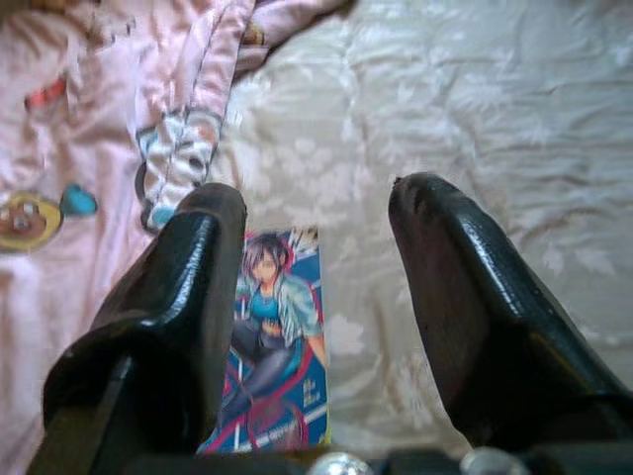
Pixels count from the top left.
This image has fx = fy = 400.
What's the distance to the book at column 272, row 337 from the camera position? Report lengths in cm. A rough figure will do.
about 35 centimeters
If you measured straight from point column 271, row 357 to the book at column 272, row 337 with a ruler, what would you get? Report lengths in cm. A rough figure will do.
about 2 centimeters
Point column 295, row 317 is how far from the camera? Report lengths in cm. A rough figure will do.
about 36 centimeters
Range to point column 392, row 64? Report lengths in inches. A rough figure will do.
about 25 inches
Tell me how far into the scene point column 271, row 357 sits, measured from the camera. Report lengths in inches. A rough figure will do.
about 13 inches
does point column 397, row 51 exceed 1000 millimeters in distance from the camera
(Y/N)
N
